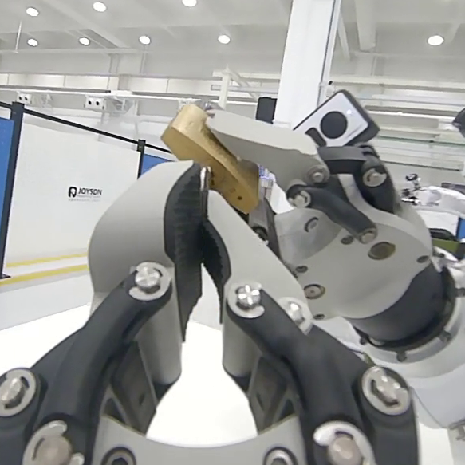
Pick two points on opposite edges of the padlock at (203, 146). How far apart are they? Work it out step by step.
Real size ≈ 4.6 cm
Edge pixels: (174, 117), (257, 200)
Apparent size = √((257 − 174)² + (200 − 117)²) = 117 px
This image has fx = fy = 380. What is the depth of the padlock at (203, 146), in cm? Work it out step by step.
Distance = focal length × real size / apparent size = 380 × 4.6 / 117 = 14.9 cm
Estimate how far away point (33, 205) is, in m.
2.726
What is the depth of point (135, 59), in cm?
669.9
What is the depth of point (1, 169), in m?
2.432
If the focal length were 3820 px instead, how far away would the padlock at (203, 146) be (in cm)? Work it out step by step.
Distance = focal length × real size / apparent size = 3820 × 4.6 / 117 = 150.2 cm
